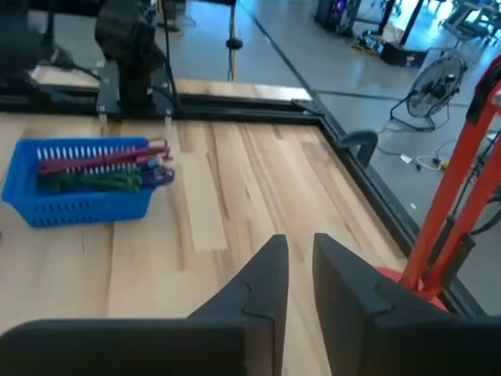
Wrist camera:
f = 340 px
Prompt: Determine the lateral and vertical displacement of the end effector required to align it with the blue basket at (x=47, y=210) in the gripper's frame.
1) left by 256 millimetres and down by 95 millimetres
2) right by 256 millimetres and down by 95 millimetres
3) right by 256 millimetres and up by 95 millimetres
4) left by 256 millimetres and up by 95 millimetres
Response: 1

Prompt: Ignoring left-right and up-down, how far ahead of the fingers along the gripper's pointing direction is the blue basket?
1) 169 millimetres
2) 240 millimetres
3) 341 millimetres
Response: 2

